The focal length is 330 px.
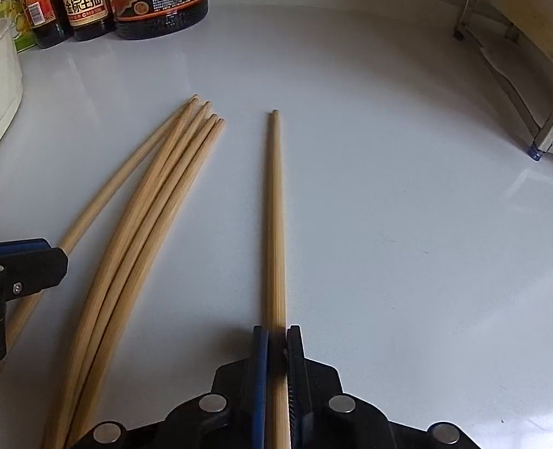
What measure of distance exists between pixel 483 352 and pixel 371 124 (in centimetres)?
14.5

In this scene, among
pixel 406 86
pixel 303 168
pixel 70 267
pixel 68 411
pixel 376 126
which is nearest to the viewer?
pixel 68 411

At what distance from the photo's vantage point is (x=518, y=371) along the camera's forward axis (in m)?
0.114

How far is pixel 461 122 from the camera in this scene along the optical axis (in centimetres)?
20.9

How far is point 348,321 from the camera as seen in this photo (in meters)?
0.129

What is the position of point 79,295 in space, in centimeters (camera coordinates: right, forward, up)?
(-9.1, 13.2, -3.1)

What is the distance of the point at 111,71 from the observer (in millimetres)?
244

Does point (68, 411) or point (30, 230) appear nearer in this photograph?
point (68, 411)

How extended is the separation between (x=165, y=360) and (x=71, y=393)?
44 mm

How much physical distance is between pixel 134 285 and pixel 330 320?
8.3cm

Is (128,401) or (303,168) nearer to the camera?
(128,401)

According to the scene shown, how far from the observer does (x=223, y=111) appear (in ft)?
0.664

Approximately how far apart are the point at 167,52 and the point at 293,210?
203 mm

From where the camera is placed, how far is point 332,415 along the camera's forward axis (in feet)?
0.229

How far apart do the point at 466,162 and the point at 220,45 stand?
21.7 centimetres

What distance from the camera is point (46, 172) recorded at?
17.7 cm

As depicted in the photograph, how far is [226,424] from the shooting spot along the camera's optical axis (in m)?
0.068

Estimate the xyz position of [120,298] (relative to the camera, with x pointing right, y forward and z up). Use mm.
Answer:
(-65, 126, -30)

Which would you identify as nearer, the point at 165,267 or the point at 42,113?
the point at 165,267

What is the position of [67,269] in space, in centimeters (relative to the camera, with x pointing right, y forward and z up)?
(-10.2, 13.9, -1.9)

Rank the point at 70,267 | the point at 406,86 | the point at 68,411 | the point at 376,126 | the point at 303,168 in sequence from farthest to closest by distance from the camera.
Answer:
1. the point at 406,86
2. the point at 376,126
3. the point at 303,168
4. the point at 70,267
5. the point at 68,411

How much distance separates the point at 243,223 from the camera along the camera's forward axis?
15.5 centimetres

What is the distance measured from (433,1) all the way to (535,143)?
0.725ft
